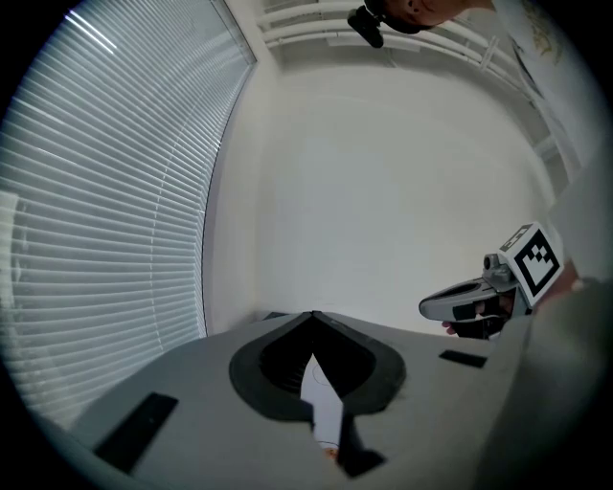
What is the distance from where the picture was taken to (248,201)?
0.638 metres

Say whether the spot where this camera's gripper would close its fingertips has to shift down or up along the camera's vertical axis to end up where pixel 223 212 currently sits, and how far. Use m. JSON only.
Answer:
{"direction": "up", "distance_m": 0.169}

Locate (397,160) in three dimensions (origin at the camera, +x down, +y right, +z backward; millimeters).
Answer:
(-408, 439, -579)

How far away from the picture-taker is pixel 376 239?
0.573 m

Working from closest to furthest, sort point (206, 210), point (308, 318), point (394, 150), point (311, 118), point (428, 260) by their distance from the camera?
point (308, 318)
point (206, 210)
point (428, 260)
point (394, 150)
point (311, 118)

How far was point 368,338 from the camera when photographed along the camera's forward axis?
0.199 feet

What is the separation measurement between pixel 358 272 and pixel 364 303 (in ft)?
0.452

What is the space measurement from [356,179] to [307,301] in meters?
0.596

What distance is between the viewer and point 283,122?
72.9cm

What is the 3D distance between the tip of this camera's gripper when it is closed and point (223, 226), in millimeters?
508

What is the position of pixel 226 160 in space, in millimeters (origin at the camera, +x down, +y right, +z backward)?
(-329, -318, -477)

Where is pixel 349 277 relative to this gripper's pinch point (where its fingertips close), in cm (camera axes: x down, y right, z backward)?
(8.6, 16.5, -47.4)

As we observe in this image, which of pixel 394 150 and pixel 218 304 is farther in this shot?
pixel 394 150

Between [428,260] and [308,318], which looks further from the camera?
[428,260]

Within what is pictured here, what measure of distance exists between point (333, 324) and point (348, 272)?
533mm

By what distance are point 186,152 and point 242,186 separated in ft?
0.914

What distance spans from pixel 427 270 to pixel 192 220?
915 millimetres

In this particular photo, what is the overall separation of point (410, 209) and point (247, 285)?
0.809 m

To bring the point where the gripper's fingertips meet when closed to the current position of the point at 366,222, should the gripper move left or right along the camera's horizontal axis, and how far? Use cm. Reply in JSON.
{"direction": "right", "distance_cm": 24.2}

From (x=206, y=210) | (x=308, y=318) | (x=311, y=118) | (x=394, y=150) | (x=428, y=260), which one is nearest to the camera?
(x=308, y=318)

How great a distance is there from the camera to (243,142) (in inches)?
22.36

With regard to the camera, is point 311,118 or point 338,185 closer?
point 338,185

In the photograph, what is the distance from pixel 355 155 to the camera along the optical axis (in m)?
0.623

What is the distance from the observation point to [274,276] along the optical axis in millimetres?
650

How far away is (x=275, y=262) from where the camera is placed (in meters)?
0.654

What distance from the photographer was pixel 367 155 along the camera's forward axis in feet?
2.005

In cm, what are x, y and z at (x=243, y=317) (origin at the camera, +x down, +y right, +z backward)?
(32.6, -28.3, -57.0)
